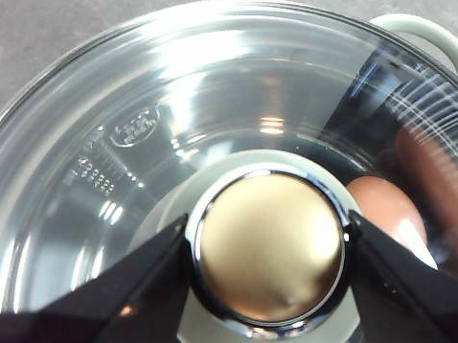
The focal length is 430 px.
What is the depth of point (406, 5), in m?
0.38
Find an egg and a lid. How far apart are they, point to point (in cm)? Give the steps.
Egg: at (388, 208), depth ≈ 24.1 cm
Lid: at (146, 128), depth ≈ 21.8 cm
Gap across the image ≈ 13.5 cm
Depth gap = 24.1 − 21.8 = 2.3 cm
Straight-line distance = √(gap across the image² + depth gap²) = √(13.5² + 2.3²) = 13.7 cm
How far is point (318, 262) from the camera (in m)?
0.10
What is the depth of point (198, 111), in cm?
22.7
